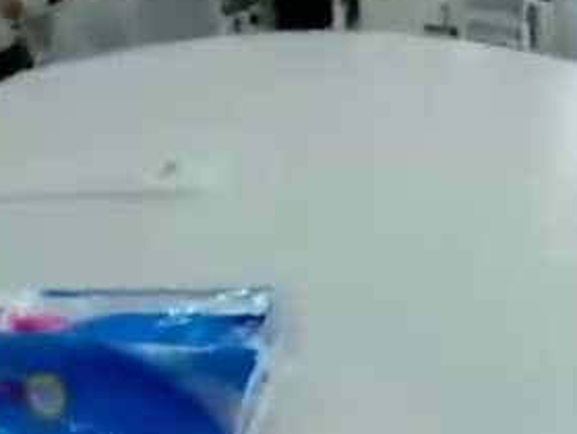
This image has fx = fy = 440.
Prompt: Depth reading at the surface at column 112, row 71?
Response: 66.4 cm.

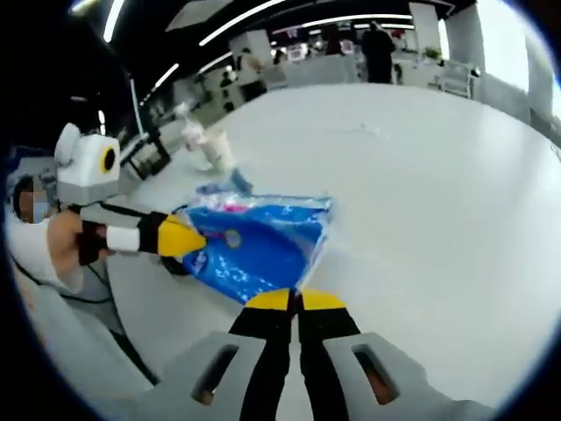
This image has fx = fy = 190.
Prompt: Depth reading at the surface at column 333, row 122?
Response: 42.6 cm.

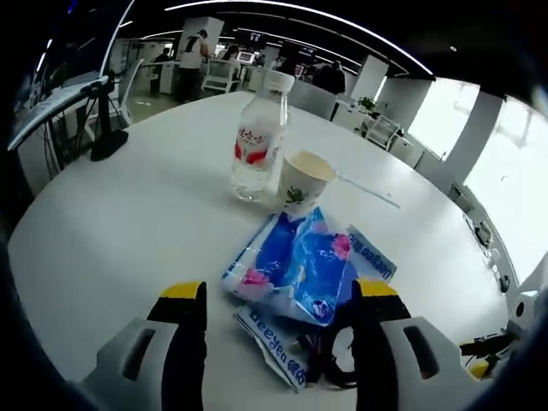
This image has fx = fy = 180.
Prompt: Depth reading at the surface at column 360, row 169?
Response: 49.3 cm.

